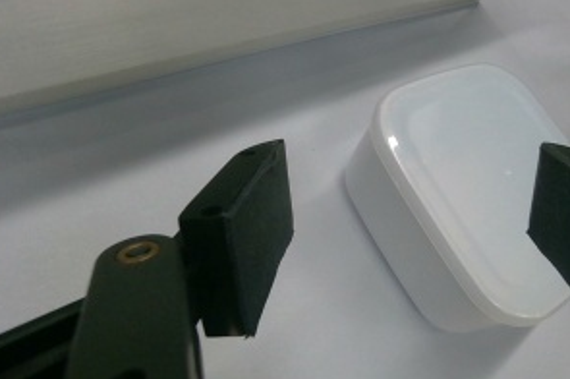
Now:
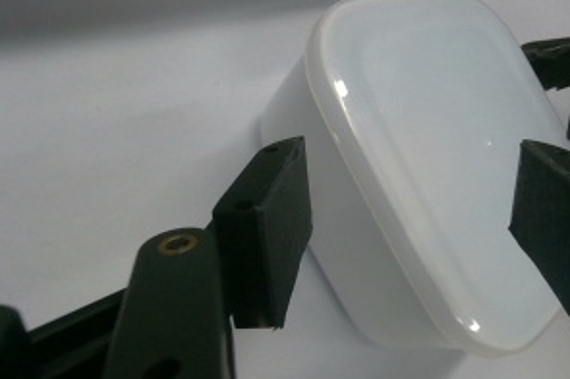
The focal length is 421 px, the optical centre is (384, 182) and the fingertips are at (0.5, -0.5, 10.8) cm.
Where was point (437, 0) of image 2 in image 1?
[470, 72]
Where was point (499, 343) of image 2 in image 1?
[528, 314]
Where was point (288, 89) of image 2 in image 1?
[362, 148]
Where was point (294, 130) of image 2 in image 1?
[367, 177]
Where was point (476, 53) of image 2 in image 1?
[499, 107]
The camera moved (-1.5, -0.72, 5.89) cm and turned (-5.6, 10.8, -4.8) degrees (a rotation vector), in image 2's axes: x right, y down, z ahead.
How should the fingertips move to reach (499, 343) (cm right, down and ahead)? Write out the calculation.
In image 1: (528, 314)
Lens distortion: small
Without the rotation = (528, 314) rotated by (5.6, -10.8, 4.8) degrees = (432, 273)
Shift in y = 273 - 343 = -70 px
Pixels from centre = 273 - 182 = 91 px
Depth = (focal length · move down - pixels from centre · move ahead) / shift = (421 · (-0.72) - 91 · 5.89) / (-70) = (-303.12 - 535.99) / (-70) = -839.11 / (-70) = 12.0 cm
Right of the camera = (x - centre x) · depth / focal length = (499 - 384) · 12.0 / 421 = 3.3 cm
Down from the camera = (y - centre y) · depth / focal length = (343 - 182) · 12.0 / 421 = 4.6 cm
From the fingertips = (right, down, depth) - fingertips = (3.3, 4.6, 12.0) - (0.5, -0.5, 10.8) = (2.8, 5.1, 1.2) cm
Is that point where the fingertips would close? no
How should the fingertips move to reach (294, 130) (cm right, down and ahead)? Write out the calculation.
In image 1: (367, 177)
Lens distortion: small
Without the rotation = (367, 177) rotated by (5.6, -10.8, 4.8) degrees = (288, 130)
Shift in x = 288 - 294 = -6 px, too small to triangulate
Depth by eye ≈ 13.9 cm
Right of the camera = (x - centre x) · depth / focal length = (294 - 384) · 13.9 / 421 = -3.0 cm
Down from the camera = (y - centre y) · depth / focal length = (130 - 182) · 13.9 / 421 = -1.7 cm
From the fingertips = (right, down, depth) - fingertips = (-3.0, -1.7, 13.9) - (0.5, -0.5, 10.8) = (-3.5, -1.2, 3.1) cm
Is that point where the fingertips would close? no
